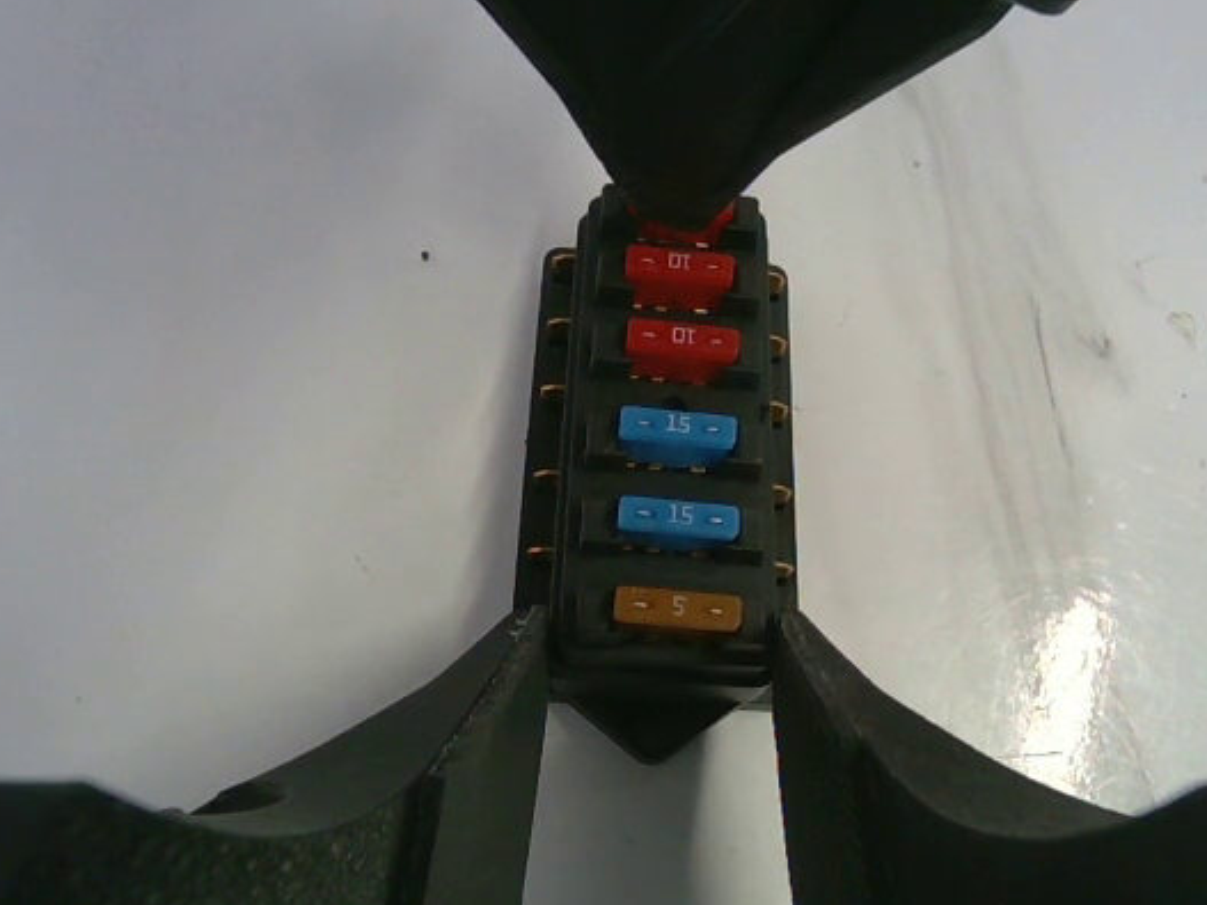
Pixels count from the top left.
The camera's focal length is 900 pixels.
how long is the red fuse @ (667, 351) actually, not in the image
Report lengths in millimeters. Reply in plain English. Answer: The length of the red fuse @ (667, 351) is about 19 mm.
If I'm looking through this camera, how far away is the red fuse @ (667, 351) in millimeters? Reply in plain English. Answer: From the viewpoint of this photo, the red fuse @ (667, 351) is 149 mm away.
